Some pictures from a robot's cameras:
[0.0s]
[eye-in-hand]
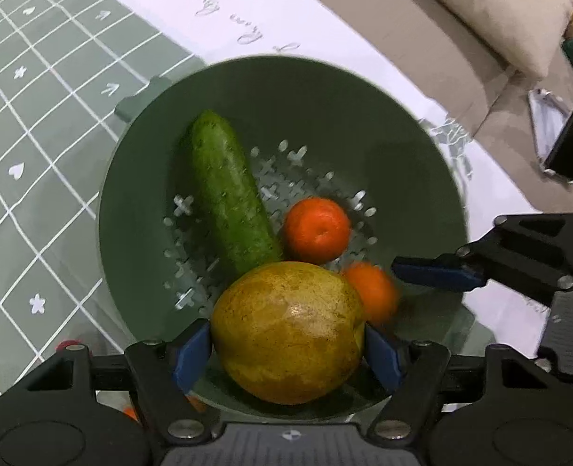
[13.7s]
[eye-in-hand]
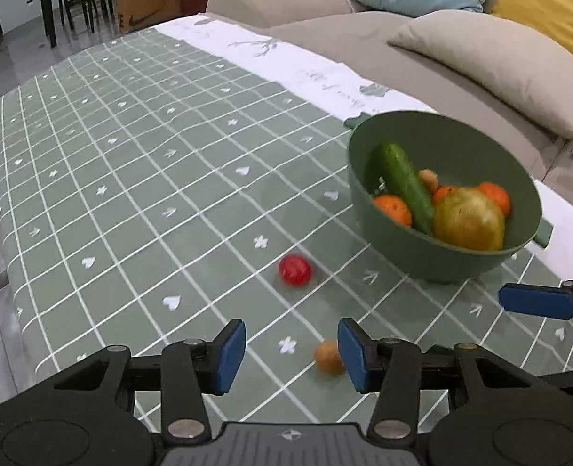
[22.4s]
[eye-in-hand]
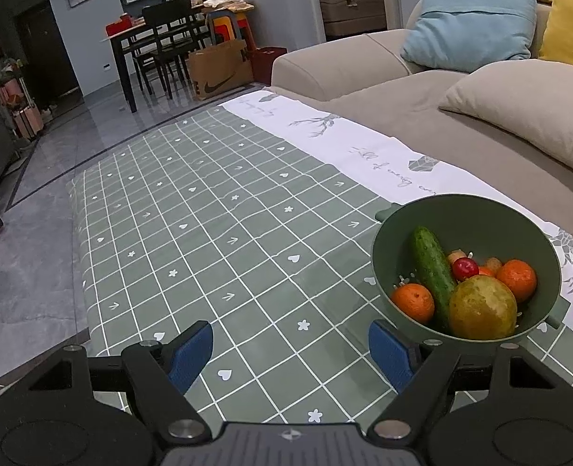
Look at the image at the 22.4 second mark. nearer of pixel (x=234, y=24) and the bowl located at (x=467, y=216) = bowl located at (x=467, y=216)
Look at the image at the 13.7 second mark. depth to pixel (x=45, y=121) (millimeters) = 500
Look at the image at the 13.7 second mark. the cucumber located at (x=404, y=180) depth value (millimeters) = 327
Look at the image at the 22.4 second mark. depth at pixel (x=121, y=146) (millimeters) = 2187
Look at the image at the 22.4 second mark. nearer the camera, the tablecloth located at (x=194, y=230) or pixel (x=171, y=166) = tablecloth located at (x=194, y=230)
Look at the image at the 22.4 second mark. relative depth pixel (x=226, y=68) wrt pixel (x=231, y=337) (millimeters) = 2011
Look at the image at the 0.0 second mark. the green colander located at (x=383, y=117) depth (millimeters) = 206
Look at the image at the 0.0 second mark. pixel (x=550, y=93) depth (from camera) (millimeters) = 344
